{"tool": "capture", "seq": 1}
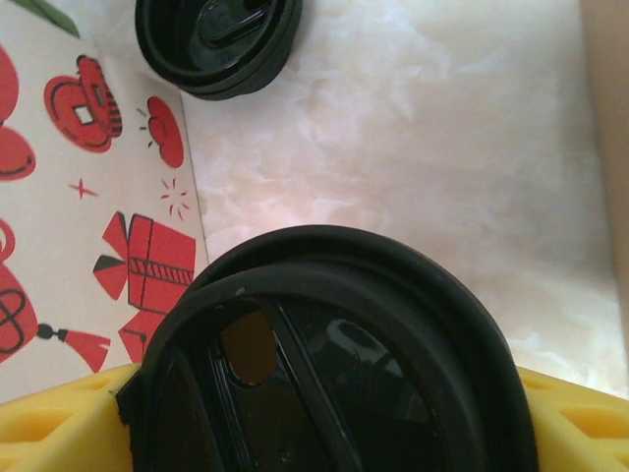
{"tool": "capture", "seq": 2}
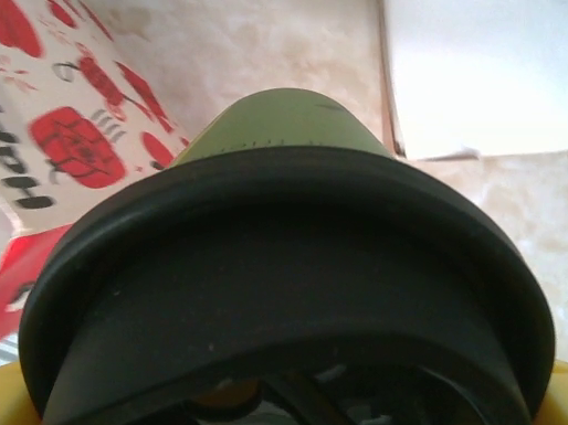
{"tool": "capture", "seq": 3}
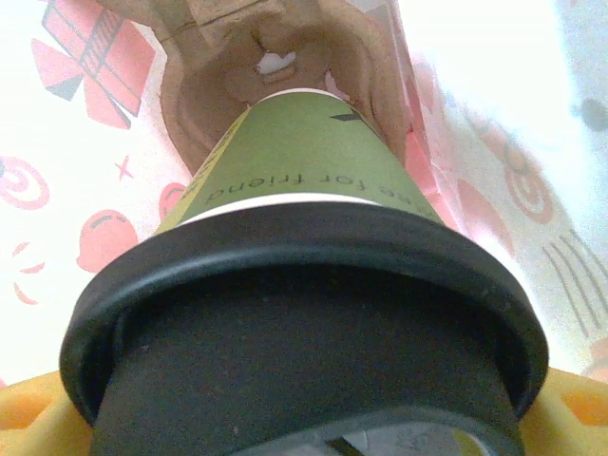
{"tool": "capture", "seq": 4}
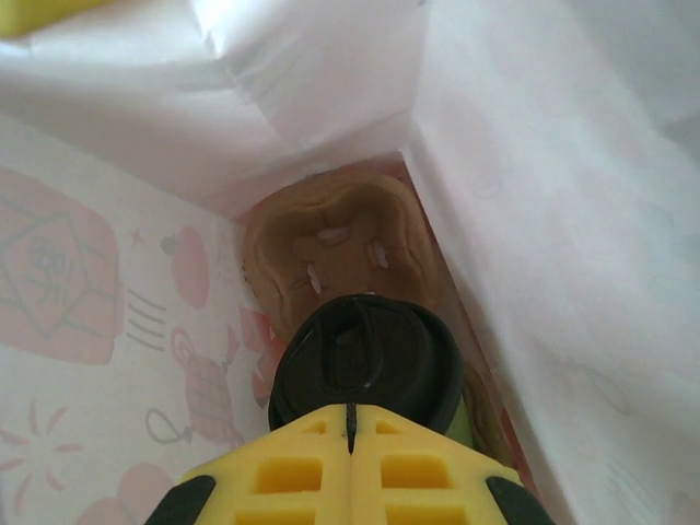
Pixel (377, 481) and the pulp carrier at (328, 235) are 210 millimetres apart.
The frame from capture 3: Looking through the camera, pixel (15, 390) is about 69 millimetres away.
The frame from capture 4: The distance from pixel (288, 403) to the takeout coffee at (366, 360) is 38 millimetres.
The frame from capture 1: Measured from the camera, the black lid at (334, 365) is 73 millimetres away.
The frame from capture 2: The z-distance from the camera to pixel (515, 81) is 311 millimetres.
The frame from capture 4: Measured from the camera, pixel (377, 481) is 63 millimetres away.
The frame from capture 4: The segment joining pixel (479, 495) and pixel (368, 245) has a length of 208 millimetres.
